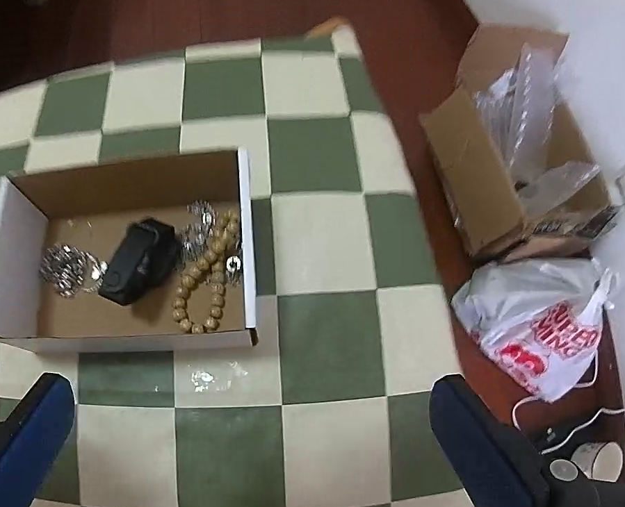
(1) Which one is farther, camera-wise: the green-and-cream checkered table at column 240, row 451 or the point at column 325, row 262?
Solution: The point at column 325, row 262.
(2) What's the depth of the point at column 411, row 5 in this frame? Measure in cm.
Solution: 108.9 centimeters.
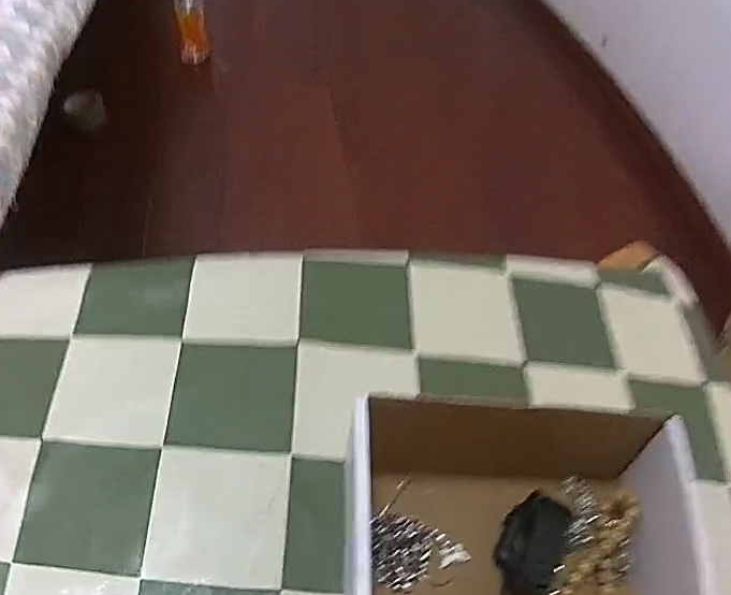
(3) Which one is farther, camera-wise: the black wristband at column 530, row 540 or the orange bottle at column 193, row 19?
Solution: The orange bottle.
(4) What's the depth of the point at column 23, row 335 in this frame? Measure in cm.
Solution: 39.8 centimeters.
